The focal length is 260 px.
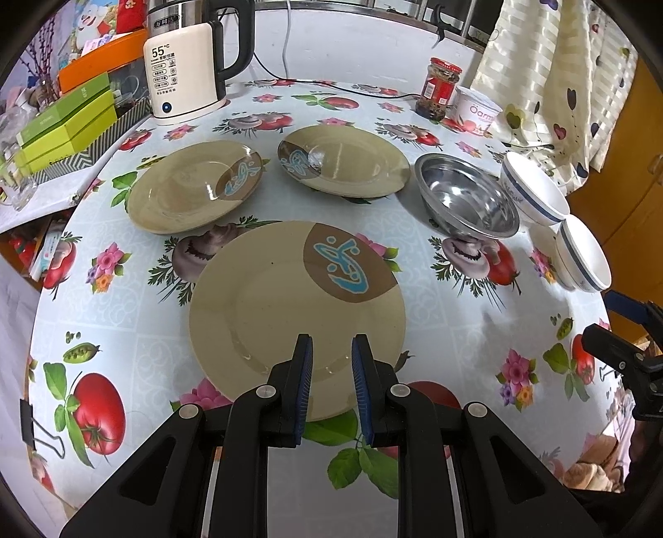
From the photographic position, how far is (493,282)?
21.6 cm

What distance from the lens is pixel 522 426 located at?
5.63 inches

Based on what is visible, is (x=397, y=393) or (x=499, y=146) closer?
(x=397, y=393)

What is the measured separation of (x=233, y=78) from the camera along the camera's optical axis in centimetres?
50.8

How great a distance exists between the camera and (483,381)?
164 mm

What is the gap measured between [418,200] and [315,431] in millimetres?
245

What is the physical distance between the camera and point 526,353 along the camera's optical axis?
7.06 inches

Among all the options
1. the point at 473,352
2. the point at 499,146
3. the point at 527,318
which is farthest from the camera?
the point at 499,146

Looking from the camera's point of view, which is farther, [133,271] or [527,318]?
[527,318]

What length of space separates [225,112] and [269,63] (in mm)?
327

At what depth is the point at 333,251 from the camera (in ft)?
0.654

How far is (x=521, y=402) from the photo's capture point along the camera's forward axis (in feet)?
0.508

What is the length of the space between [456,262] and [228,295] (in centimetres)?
20.2

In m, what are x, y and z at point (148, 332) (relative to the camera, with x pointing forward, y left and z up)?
(0.155, 0.138, -0.041)

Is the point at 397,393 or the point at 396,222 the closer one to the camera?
the point at 397,393

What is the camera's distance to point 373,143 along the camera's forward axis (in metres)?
0.290

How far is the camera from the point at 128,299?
0.165 m

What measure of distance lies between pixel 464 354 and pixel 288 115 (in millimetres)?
400

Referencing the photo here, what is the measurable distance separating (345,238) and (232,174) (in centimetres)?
14.0

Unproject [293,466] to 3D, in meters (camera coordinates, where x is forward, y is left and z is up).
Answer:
(0.126, 0.022, -0.117)

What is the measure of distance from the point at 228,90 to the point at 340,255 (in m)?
0.510

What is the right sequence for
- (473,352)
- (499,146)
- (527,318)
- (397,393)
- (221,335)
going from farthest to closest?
1. (499,146)
2. (527,318)
3. (473,352)
4. (221,335)
5. (397,393)

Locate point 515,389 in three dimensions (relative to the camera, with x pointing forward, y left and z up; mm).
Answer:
(161, -160, -96)
